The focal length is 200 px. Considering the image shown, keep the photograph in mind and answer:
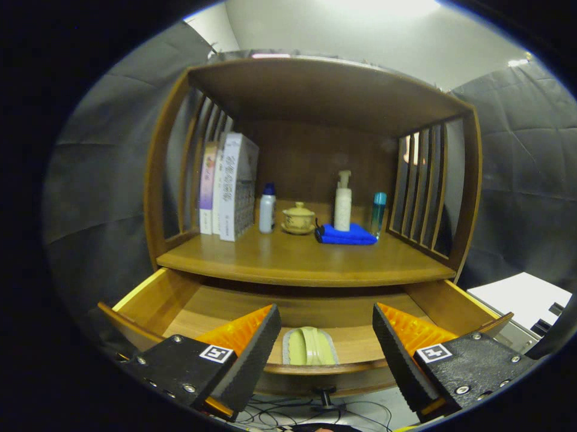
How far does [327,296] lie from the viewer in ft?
1.17

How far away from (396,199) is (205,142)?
555mm

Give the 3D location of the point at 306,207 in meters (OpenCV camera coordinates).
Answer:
(0.054, -0.028, 0.587)

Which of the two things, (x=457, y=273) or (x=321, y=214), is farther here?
(x=321, y=214)

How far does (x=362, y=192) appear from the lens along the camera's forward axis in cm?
57.1

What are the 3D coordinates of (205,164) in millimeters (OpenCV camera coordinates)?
(-192, -131, 403)

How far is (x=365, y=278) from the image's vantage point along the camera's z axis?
25.8cm

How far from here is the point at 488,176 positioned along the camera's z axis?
0.61 m

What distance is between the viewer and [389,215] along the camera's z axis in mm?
569

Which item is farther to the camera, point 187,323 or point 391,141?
point 391,141

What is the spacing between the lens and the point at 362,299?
1.130ft

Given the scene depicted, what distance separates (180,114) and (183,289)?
38.0 cm

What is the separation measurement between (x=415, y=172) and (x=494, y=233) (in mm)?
732

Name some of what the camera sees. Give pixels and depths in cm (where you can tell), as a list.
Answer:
- countertop (296, 264): 30.7 cm
- slim teal bottle (378, 213): 48.8 cm
- blue cap (269, 189): 46.1 cm
- wooden cabinet (158, 180)
- open drawer (158, 294)
- small lidded cup (299, 218): 46.5 cm

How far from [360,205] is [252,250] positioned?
380mm

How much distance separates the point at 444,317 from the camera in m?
0.22

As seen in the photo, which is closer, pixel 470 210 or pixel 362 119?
pixel 470 210

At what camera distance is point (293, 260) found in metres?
0.32
